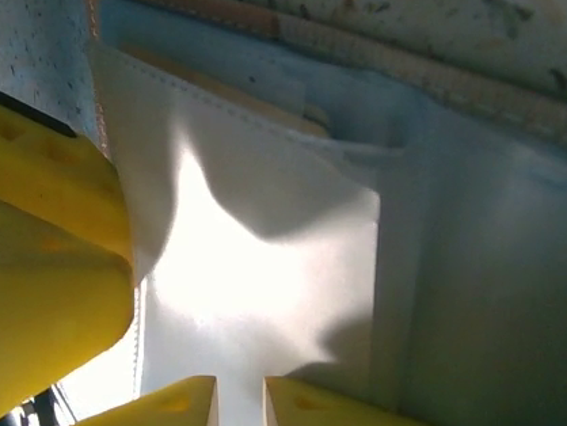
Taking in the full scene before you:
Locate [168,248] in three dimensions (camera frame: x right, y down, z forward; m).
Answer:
(-0.024, 0.008, 0.110)

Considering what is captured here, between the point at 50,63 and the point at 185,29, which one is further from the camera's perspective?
the point at 50,63

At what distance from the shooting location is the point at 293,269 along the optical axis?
84 millimetres

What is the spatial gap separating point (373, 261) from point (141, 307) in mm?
74

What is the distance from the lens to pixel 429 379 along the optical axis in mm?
73

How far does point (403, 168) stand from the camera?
0.065 metres

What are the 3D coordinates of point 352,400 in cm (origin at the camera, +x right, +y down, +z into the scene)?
(1.0, 2.8, 8.0)

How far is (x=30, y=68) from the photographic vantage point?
0.177m

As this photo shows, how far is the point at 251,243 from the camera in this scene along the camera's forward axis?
90 mm

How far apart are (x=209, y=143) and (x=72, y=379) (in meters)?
0.224

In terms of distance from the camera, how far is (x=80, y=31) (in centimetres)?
13.5

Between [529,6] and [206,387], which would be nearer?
[529,6]

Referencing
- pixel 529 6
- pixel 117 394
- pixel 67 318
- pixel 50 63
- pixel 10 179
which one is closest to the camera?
pixel 529 6

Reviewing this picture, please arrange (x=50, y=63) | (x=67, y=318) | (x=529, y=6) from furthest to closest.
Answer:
(x=50, y=63) → (x=67, y=318) → (x=529, y=6)

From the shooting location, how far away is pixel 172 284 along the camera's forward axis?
0.371 feet

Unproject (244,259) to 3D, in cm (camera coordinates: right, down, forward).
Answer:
(-0.7, 0.8, 9.3)

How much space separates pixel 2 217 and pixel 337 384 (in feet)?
0.192

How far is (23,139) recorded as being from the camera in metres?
0.107

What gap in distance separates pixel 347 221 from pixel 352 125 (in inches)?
0.51

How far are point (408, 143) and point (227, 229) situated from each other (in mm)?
41

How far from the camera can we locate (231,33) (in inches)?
3.23

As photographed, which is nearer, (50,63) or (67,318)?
(67,318)
